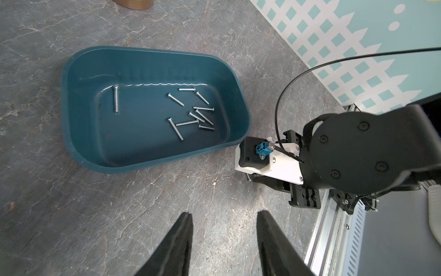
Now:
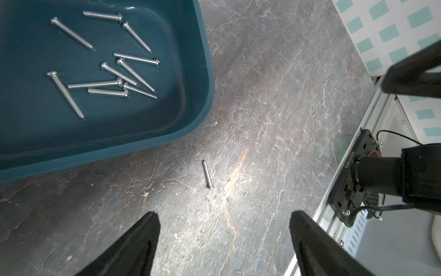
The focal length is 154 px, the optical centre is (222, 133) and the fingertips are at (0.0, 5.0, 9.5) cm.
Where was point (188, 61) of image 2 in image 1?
[230, 108]
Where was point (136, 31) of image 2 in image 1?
[202, 95]
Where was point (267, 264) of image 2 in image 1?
[294, 237]
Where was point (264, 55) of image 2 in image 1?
[267, 100]
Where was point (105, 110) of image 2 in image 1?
[191, 136]
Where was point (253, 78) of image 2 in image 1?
[263, 113]
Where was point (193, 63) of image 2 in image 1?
[235, 108]
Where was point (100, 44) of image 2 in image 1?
[186, 103]
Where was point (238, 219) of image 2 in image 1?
[269, 203]
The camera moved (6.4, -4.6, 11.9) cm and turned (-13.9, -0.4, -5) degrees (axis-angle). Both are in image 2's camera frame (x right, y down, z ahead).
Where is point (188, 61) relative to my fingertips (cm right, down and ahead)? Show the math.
In image 1: (230, 108)
Lens distortion: small
Corrected for the turn = (230, 108) rotated by (13.9, 0.4, 5) degrees = (236, 68)
Disparity in x = 236 - 188 = 48 px
Pixels from centre = 236 - 222 = 14 px
Depth = (focal length * move right - pixels from centre * move ahead) / disparity = (154 * 6.4 - 14 * 11.9) / 48 = (985.6 - 166.6) / 48 = 819 / 48 = 17.1 cm
Right of the camera: about -3.7 cm
Down from the camera: about -7.5 cm
From the fingertips = (right, down, depth) - fingertips = (-3.7, -7.5, 17.1) - (0.0, 5.0, 9.5) = (-3.7, -12.5, 7.6) cm
Between the fingers? no
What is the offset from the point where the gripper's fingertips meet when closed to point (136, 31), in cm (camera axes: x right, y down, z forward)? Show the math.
In image 1: (202, 95)
Lens distortion: small
Corrected for the turn = (202, 95) rotated by (13.9, 0.4, 5) degrees = (207, 50)
Disparity in x = 207 - 136 = 71 px
Pixels from centre = 207 - 222 = -15 px
Depth = (focal length * move right - pixels from centre * move ahead) / disparity = (154 * 6.4 - (-15) * 11.9) / 71 = (985.6 - (-178.5)) / 71 = 1164.1 / 71 = 16.4 cm
Right of the camera: about -9.2 cm
Down from the camera: about -10.3 cm
From the fingertips = (right, down, depth) - fingertips = (-9.2, -10.3, 16.4) - (0.0, 5.0, 9.5) = (-9.2, -15.3, 6.9) cm
Between the fingers? no
